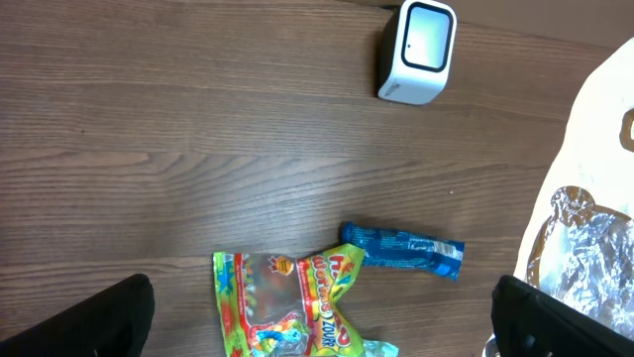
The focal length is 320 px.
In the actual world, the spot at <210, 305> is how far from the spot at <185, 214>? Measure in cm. 11 cm
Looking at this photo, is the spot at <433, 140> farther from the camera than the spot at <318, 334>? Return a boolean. True
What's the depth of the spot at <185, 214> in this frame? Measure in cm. 39 cm
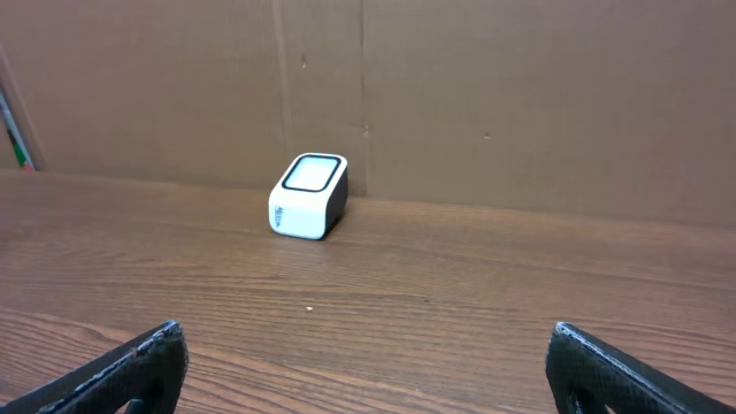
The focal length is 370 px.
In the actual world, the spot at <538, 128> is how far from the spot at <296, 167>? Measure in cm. 37 cm
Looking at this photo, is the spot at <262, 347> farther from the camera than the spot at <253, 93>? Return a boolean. False
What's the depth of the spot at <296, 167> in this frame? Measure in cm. 57 cm
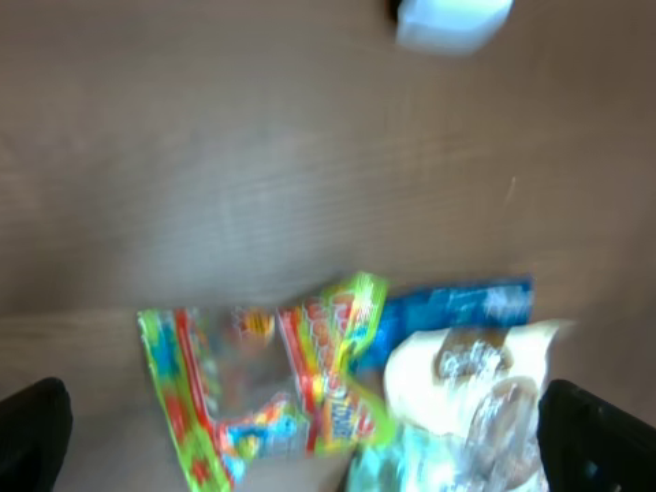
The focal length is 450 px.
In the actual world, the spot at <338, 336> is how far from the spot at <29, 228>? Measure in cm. 23 cm
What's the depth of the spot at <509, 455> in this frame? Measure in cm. 39 cm
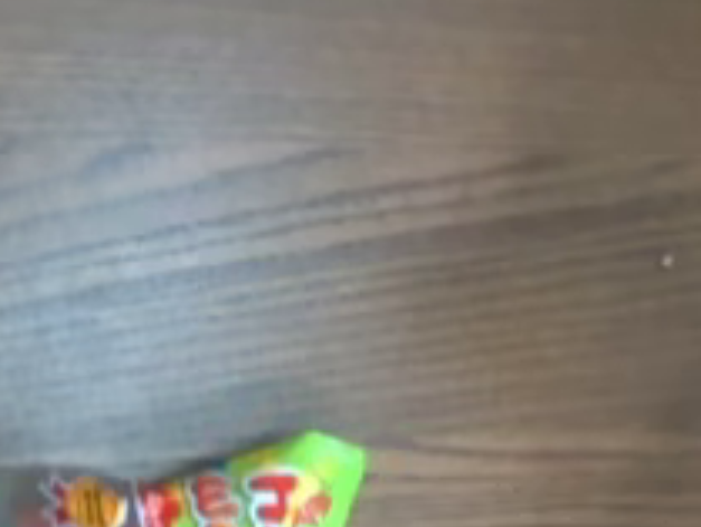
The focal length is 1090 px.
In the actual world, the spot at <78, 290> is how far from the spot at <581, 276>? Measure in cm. 22 cm
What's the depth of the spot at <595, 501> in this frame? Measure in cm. 48 cm
